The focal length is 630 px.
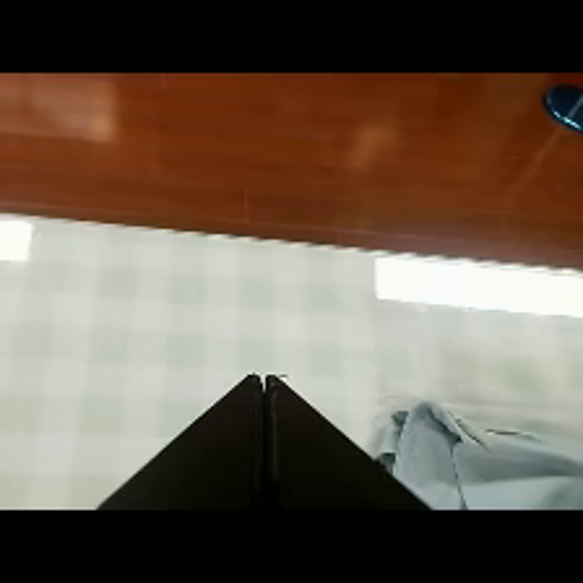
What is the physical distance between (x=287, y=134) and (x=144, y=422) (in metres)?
0.449

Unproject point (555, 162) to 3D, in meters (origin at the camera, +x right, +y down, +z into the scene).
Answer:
(0.419, -0.205, 0.921)

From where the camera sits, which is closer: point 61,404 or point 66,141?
point 61,404

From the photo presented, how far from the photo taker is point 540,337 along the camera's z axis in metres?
0.757

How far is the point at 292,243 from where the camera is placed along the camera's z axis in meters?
0.765

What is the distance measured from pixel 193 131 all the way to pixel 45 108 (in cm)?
19.0

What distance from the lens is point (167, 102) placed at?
84.7cm

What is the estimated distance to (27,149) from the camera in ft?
2.506

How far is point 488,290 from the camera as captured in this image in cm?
78.0

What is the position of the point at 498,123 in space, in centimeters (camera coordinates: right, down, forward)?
(34.3, -26.9, 94.5)

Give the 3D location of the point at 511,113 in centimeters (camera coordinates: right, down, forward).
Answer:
(36.9, -29.0, 96.2)

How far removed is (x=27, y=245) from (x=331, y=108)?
46.6cm

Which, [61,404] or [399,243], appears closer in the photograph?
[61,404]

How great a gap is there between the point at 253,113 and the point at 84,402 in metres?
0.466

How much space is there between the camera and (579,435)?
0.696 metres

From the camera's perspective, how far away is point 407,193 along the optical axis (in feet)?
2.755

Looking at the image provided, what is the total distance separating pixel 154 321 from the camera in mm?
678

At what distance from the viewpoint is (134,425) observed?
616 millimetres

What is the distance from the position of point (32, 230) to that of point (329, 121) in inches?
16.99

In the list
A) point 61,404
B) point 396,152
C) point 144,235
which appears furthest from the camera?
point 396,152

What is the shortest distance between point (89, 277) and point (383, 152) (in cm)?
44.0

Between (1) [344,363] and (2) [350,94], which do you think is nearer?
(1) [344,363]

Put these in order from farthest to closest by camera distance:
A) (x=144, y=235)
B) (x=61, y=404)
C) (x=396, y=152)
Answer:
(x=396, y=152) > (x=144, y=235) > (x=61, y=404)
